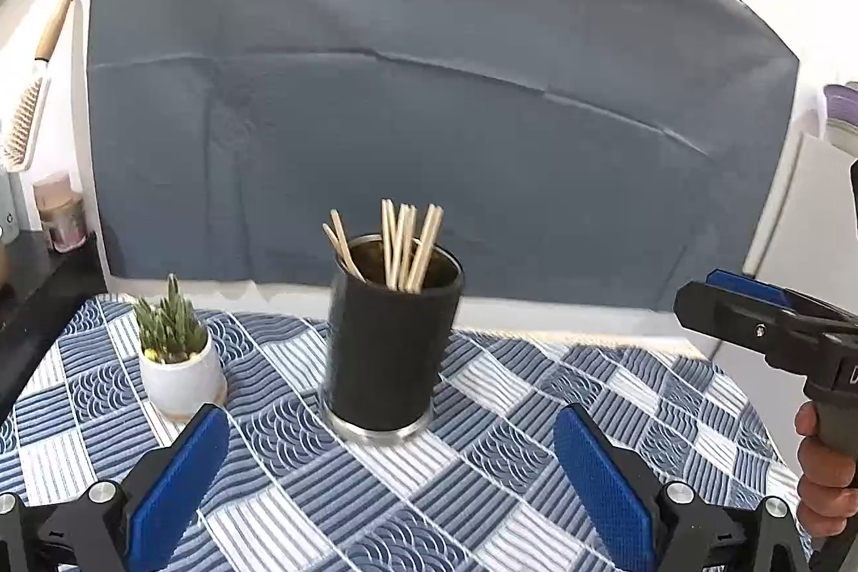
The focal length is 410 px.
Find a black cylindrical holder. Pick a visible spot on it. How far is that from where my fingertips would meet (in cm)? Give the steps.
Where the fingertips would meet: pixel (388, 400), depth: about 13.1 cm
Black cylindrical holder: pixel (389, 339), depth: about 29.7 cm
Ahead = object depth - fingertip depth = 29.7 - 13.1 = 16.6 cm
Right of the fingertips: about 0.0 cm
Down from the fingertips: about -0.3 cm
Total distance = sqrt(ahead^2 + right^2 + down^2) = sqrt(16.6^2 + 0.0^2 + (-0.3)^2) = 16.6 cm
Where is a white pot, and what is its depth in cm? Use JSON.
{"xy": [178, 389], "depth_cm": 30.6}
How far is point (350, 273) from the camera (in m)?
0.286
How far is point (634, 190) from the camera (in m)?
0.505
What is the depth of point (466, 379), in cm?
44.9
